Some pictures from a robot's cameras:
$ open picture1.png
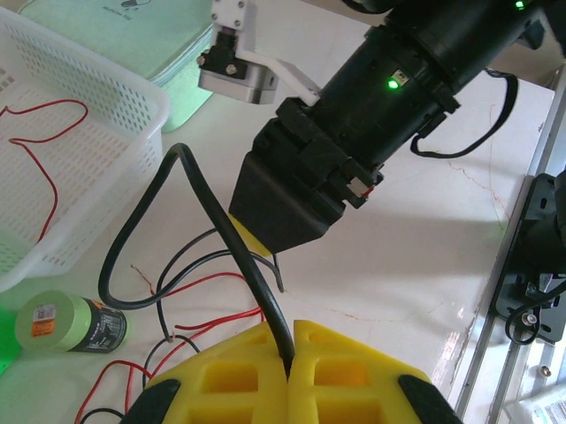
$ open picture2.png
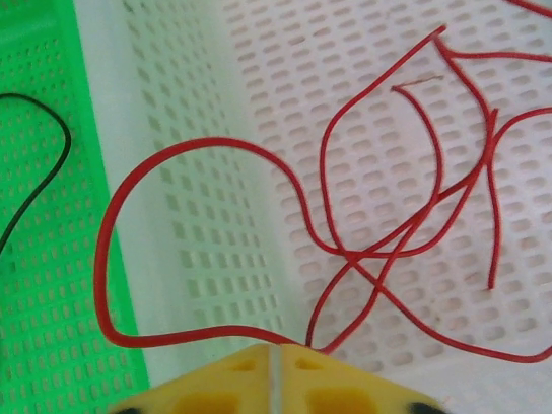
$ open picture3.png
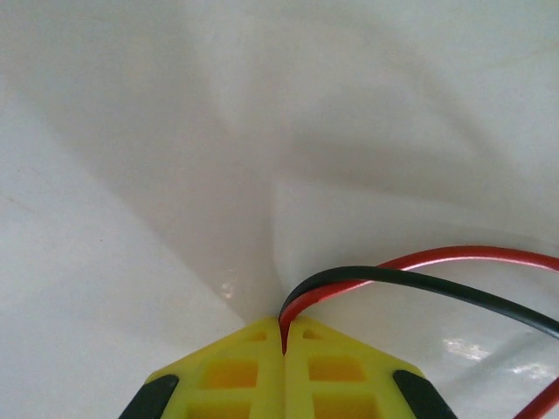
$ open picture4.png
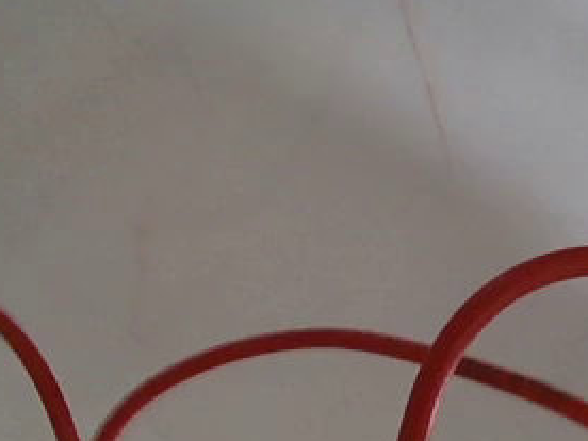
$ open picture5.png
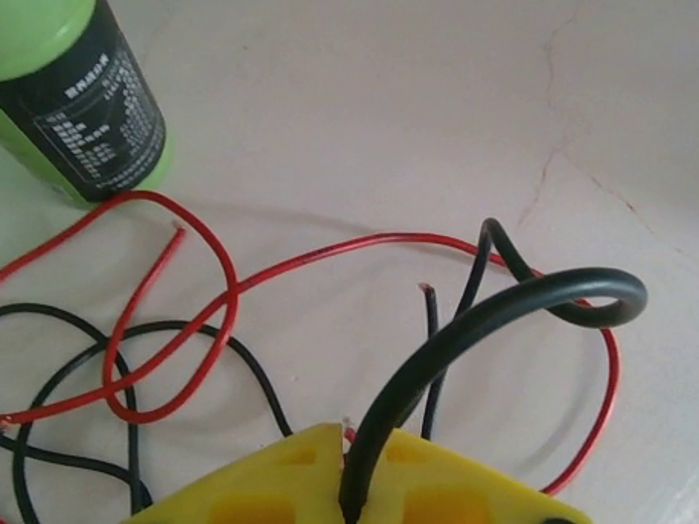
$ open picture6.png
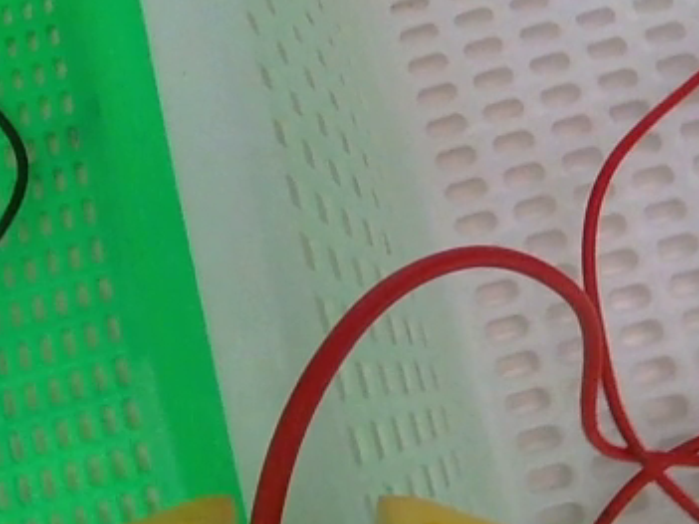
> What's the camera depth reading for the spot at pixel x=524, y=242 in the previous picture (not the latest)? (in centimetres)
Maybe 22 centimetres.
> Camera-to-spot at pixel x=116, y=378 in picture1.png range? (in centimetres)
It's roughly 36 centimetres from the lens.
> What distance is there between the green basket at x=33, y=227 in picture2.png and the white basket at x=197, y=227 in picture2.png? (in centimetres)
~14 centimetres
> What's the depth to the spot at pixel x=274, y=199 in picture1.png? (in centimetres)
Around 19 centimetres.
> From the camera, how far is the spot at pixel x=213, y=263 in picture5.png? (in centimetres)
The spot at pixel x=213, y=263 in picture5.png sits about 21 centimetres away.
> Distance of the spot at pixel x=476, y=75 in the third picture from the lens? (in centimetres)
It's 7 centimetres away.
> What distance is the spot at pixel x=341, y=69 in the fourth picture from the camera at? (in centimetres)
Looks like 26 centimetres.
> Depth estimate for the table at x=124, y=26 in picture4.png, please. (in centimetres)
It's about 23 centimetres away.
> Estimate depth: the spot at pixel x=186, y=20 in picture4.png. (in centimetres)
Roughly 24 centimetres from the viewpoint.
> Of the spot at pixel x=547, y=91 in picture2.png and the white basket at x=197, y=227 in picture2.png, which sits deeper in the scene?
The spot at pixel x=547, y=91 in picture2.png.
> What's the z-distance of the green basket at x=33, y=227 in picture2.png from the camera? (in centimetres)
Roughly 23 centimetres.
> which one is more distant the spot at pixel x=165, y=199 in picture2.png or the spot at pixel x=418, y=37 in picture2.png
I think the spot at pixel x=418, y=37 in picture2.png.
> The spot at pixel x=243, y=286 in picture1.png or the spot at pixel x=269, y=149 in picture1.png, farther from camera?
The spot at pixel x=243, y=286 in picture1.png is further away.
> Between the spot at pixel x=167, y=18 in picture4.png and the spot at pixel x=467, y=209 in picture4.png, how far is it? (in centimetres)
approx 11 centimetres
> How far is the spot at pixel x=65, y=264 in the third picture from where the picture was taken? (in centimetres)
The spot at pixel x=65, y=264 in the third picture sits about 10 centimetres away.
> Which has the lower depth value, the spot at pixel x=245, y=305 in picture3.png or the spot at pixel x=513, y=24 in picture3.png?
The spot at pixel x=513, y=24 in picture3.png is nearer.
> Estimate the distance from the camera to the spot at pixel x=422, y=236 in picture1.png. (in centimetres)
Depth: 41 centimetres.
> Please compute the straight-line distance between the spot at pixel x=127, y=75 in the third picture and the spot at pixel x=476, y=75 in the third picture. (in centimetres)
Around 8 centimetres.
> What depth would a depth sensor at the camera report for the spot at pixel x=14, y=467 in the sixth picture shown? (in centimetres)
The depth is 20 centimetres.
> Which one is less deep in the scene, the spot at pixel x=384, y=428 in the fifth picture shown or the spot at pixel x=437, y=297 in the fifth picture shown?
The spot at pixel x=384, y=428 in the fifth picture shown is nearer.
